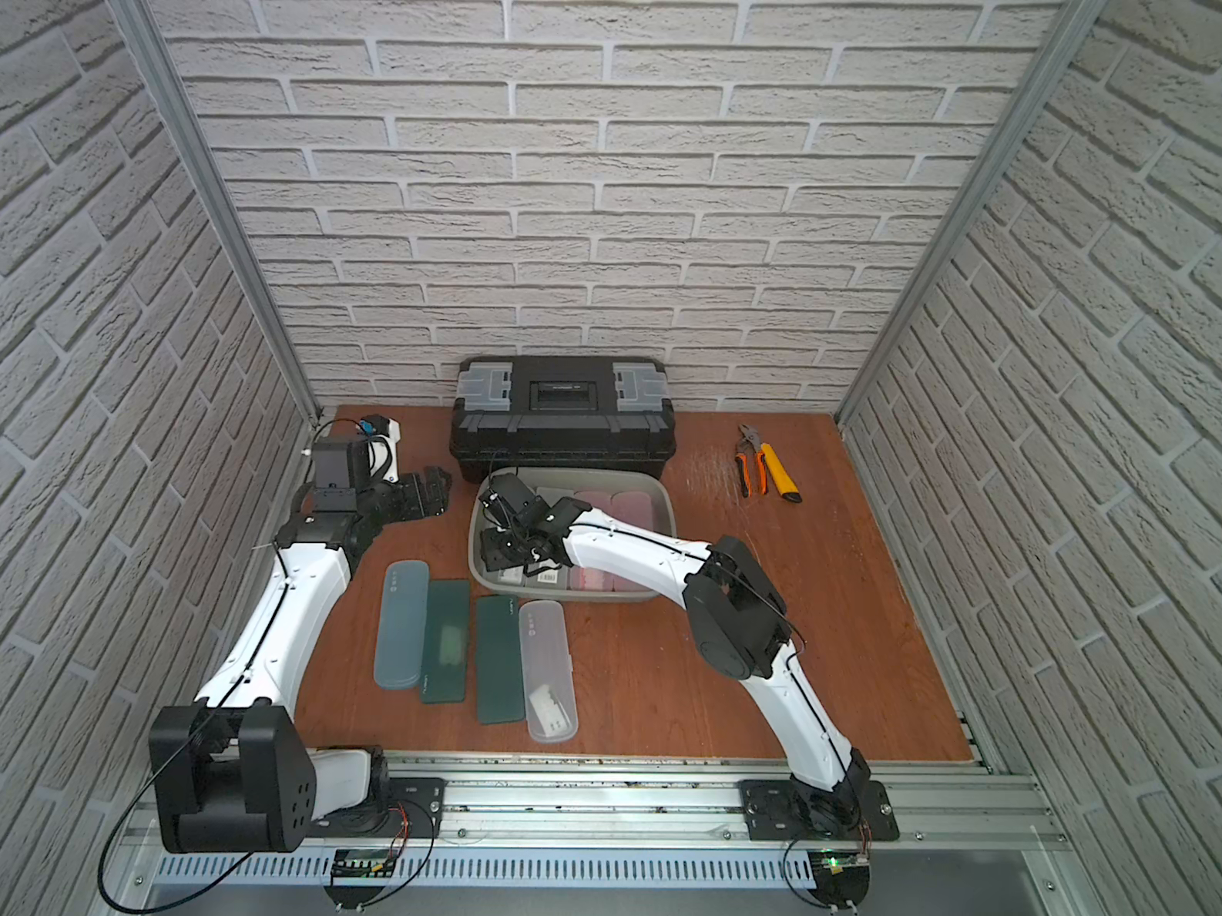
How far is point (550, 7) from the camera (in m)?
0.71
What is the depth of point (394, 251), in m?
0.98
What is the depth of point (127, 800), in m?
0.74
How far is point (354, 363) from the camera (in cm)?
117.9
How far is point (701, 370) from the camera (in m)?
1.19
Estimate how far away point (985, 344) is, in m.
0.87
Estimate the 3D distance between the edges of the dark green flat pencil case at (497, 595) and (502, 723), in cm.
19.7
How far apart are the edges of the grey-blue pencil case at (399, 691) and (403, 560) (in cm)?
21.9
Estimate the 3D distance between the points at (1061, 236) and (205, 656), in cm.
139.0
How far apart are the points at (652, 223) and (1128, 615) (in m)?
0.82
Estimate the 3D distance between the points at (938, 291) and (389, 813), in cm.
120.3
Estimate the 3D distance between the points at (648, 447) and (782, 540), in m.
0.30
